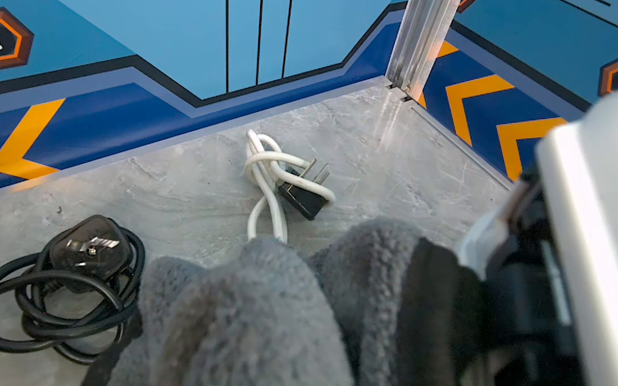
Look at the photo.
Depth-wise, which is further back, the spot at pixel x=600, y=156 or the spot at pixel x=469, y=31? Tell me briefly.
The spot at pixel x=469, y=31 is deeper.
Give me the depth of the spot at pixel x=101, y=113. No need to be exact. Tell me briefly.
The camera is 34 cm from the spot at pixel x=101, y=113.
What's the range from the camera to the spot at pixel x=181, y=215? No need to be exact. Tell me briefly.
Approximately 32 cm.
